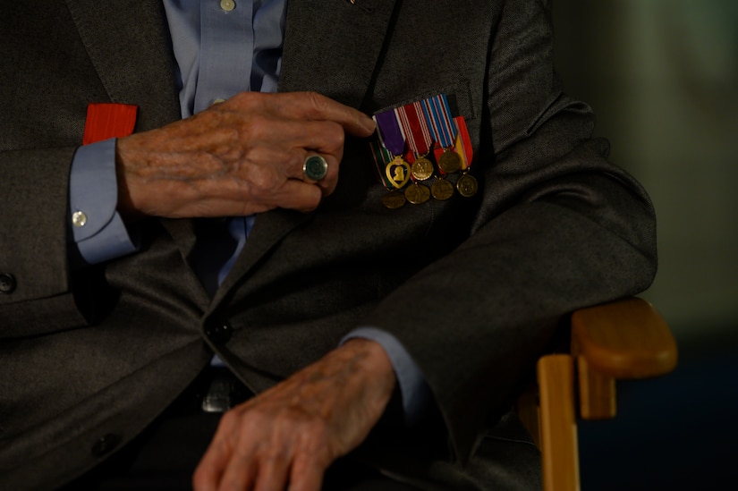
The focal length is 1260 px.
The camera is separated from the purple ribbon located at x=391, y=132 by 884 mm.
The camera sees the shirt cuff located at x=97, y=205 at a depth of 804 mm.
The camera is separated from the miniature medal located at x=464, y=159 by 893 mm.
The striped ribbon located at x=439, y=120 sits 892 mm from the camera.
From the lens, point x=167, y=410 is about 818 mm away.
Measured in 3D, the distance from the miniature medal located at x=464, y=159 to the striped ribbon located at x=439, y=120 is 33 mm.
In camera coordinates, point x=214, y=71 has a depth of 877 mm.
